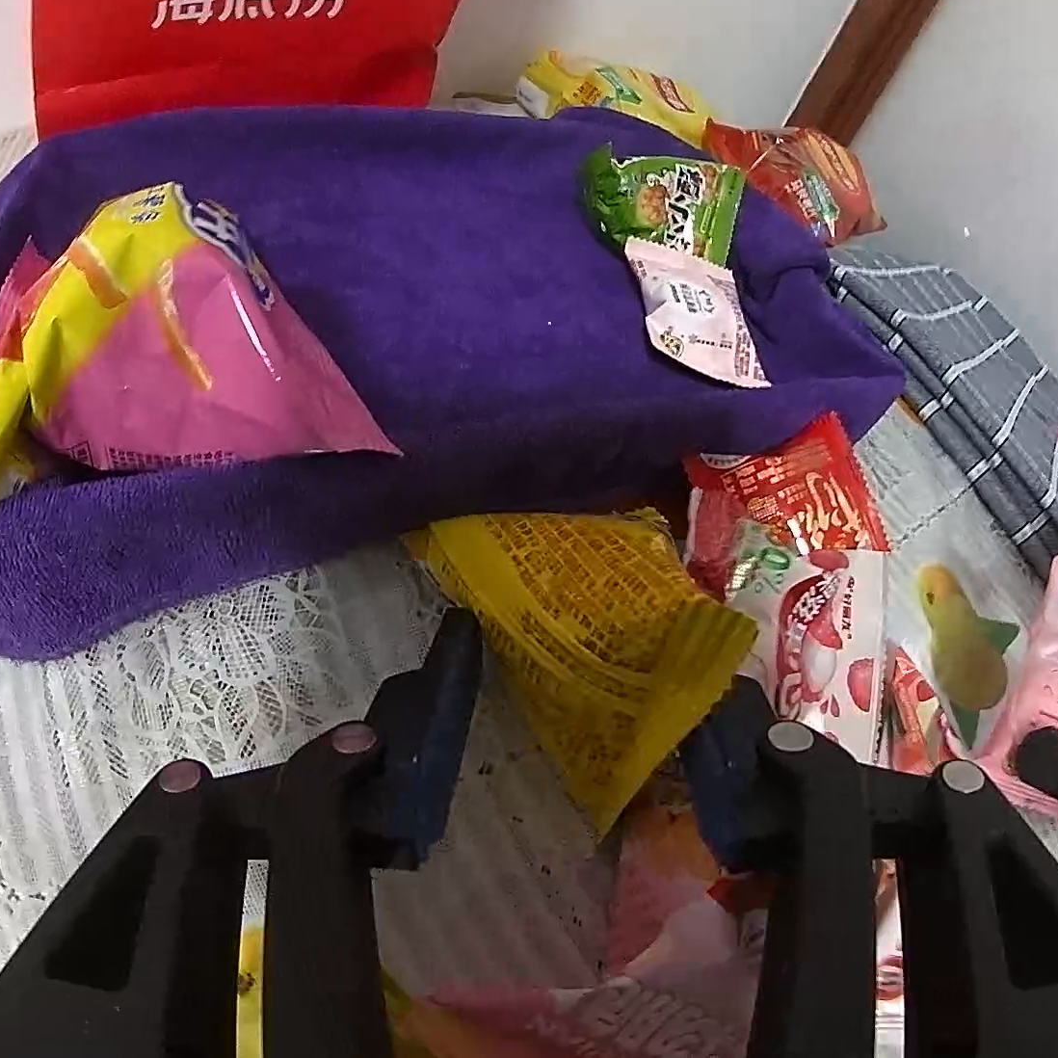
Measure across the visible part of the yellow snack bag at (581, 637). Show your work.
Actual size ≈ 4.0 cm
Opposite edges: (508, 685), (686, 570)
Apparent size = √((686 - 508)² + (685 - 570)²) = 212 px
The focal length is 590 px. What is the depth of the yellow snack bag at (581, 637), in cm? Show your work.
Depth = focal length × actual size / apparent size = 590 × 4.0 / 212 = 11.1 cm
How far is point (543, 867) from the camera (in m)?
0.11
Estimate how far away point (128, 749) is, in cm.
8.9
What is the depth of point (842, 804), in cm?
6.2
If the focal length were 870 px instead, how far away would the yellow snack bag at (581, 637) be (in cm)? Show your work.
Depth = focal length × actual size / apparent size = 870 × 4.0 / 212 = 16.4 cm
